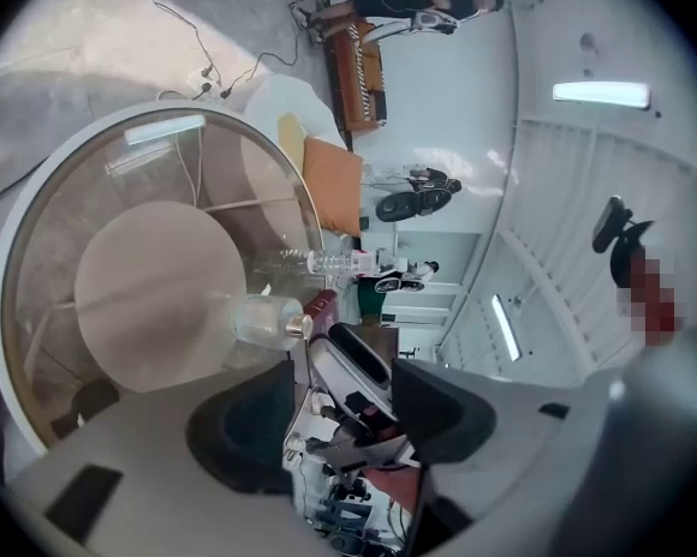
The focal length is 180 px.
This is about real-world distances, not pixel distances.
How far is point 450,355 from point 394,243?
421.9 centimetres

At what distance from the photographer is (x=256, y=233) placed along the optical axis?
512 millimetres

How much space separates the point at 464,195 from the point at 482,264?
1.614 meters

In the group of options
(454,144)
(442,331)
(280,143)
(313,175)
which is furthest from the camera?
(442,331)

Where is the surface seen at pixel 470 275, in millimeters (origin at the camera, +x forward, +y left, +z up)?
(3855, -2881, 50)

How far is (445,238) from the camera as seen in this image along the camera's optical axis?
3.454m

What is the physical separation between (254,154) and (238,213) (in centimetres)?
28.1

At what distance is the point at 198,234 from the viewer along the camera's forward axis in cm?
36.7

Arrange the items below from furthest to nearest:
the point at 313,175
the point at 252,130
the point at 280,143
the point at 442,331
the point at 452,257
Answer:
the point at 442,331
the point at 452,257
the point at 313,175
the point at 280,143
the point at 252,130

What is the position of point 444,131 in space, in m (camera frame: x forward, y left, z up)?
(2.108, -1.481, 2.223)

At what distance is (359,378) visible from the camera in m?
0.160

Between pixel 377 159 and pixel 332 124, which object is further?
pixel 377 159

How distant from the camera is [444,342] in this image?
18.440 feet

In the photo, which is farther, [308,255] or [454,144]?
[454,144]

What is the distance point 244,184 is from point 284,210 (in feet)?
0.425

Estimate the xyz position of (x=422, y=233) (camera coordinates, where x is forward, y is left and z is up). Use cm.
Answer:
(346.8, -149.9, 90.3)

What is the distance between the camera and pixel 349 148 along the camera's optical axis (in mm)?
2555

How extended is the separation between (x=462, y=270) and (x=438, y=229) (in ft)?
4.550

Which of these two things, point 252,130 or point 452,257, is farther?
point 452,257

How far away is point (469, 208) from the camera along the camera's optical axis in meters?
2.834

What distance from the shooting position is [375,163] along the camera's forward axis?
265.0 cm

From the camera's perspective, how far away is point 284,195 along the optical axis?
395mm

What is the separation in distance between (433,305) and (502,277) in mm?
2273
